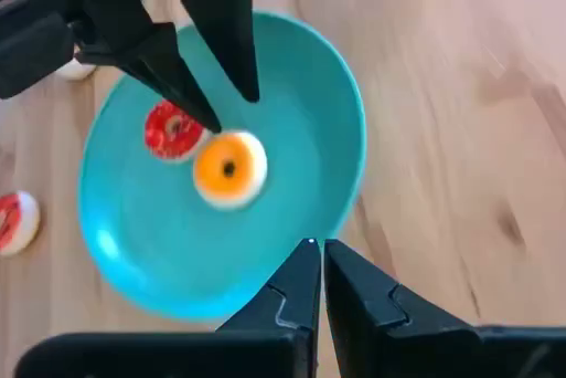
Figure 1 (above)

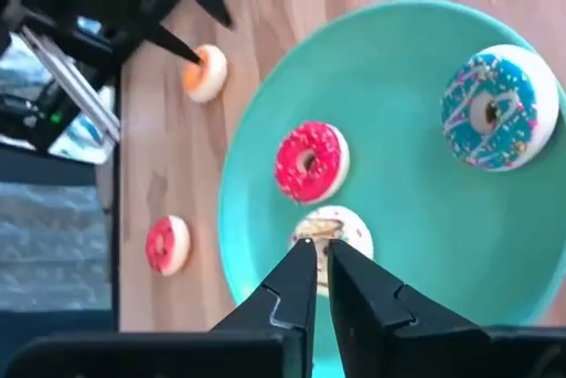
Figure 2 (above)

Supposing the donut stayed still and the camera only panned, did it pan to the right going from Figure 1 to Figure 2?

no

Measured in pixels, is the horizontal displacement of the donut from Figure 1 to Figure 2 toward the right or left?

right

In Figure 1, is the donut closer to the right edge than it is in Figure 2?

no

